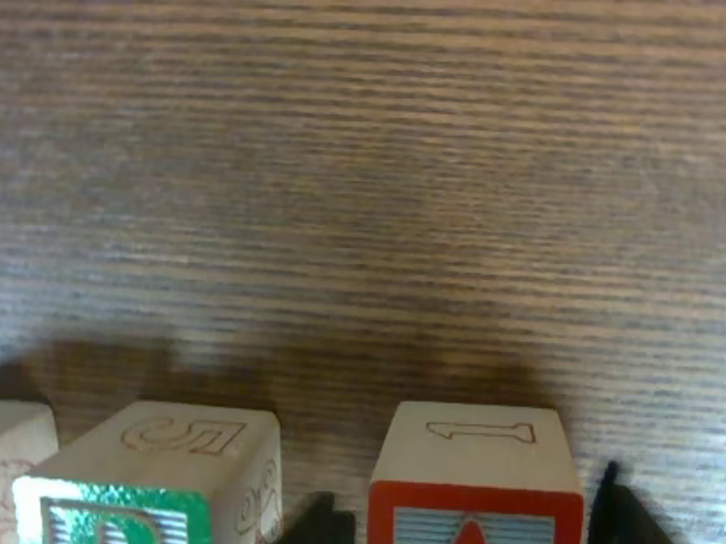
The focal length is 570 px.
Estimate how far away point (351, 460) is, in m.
0.113
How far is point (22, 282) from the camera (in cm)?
11.0
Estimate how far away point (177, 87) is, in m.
0.100
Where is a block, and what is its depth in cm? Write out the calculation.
Position in the image: (474, 495)
Edge pixels: (368, 516), (581, 523)
Size in the image = sqrt((581 - 368)**2 + (523 - 516)**2) = 213 px
Physical size ~ 3.0 cm
Depth = focal length * physical size / size in the image = 570 * 3.0 / 213 = 8.0 cm
